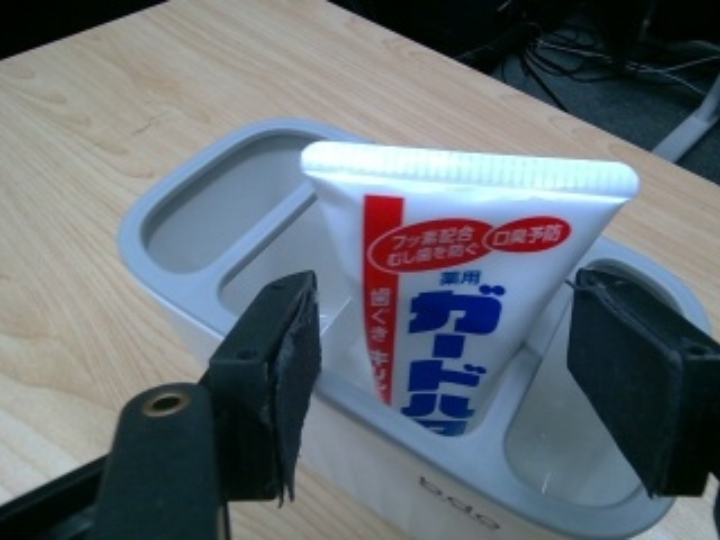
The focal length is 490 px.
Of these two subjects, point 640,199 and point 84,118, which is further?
point 84,118

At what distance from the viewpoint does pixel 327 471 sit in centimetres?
18.4

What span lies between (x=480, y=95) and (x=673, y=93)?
1369mm

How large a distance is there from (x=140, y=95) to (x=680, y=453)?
0.400 meters

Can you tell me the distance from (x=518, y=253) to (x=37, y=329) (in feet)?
0.827

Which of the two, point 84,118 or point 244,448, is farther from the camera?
point 84,118

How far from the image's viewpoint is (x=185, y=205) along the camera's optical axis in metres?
0.154

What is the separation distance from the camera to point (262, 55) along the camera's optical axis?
0.402m

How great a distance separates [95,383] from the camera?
0.769 feet

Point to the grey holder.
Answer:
(187, 271)

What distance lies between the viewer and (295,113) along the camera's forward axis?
0.355 meters

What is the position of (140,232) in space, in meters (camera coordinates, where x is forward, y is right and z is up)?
(0.136, -0.058, 0.010)

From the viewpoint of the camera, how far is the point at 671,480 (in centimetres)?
6.6

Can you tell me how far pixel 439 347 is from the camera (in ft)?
0.365

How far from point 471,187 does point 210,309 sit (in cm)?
6.9

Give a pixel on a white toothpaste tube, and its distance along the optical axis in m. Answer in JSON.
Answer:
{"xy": [457, 293], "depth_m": 0.101}

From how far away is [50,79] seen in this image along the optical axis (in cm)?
38.8

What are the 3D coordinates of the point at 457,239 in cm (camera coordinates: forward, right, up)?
(9.2, 1.9, 0.6)

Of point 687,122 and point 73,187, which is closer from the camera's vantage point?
point 73,187
